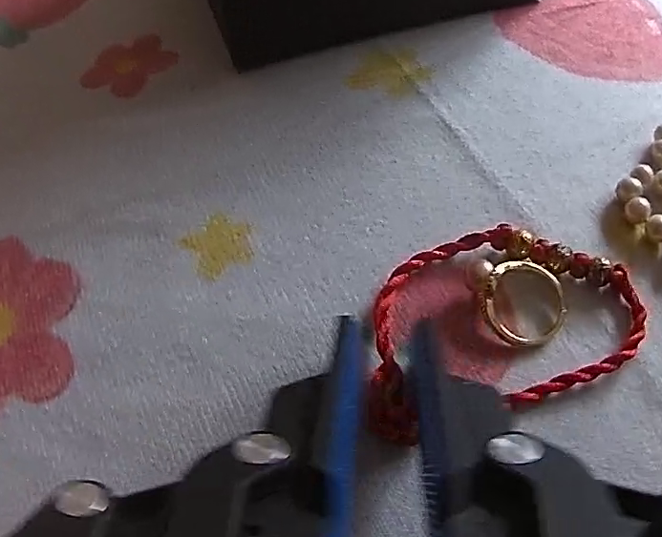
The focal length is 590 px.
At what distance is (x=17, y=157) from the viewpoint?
0.17 metres

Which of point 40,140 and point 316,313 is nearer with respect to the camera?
point 316,313

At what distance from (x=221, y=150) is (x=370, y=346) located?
0.249 feet

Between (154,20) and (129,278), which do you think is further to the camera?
(154,20)

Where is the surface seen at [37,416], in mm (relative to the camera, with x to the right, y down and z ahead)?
(-71, 38, 128)

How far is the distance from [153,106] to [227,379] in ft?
0.32

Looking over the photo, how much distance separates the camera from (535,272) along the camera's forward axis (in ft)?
0.45

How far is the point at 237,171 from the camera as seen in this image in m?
0.17

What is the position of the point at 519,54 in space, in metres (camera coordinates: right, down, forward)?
(0.066, -0.074, 0.188)

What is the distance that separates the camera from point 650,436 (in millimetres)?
117

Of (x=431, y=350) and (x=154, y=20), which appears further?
(x=154, y=20)

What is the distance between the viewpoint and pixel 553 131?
0.17 m

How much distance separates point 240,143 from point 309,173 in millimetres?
25

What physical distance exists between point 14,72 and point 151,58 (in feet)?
0.20

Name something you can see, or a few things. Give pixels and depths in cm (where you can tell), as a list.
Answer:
- gold ring [523, 310]
- red cord bracelet [589, 362]
- round table [102, 162]: 17.0 cm

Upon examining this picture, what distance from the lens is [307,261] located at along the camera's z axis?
0.15m

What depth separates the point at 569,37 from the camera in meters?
0.19

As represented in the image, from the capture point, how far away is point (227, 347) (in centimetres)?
13.6
